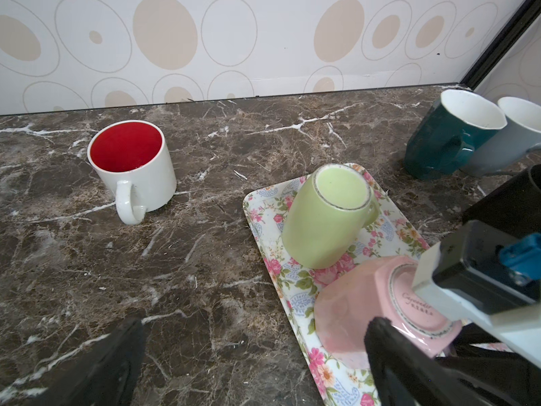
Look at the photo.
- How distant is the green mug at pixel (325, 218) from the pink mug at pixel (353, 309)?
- Around 75 mm
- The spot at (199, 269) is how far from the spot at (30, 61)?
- Around 433 mm
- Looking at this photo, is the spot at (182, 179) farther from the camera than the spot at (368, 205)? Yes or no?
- Yes
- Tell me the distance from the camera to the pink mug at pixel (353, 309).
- Around 190 mm
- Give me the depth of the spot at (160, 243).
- Around 280 mm
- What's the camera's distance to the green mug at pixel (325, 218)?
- Around 220 mm
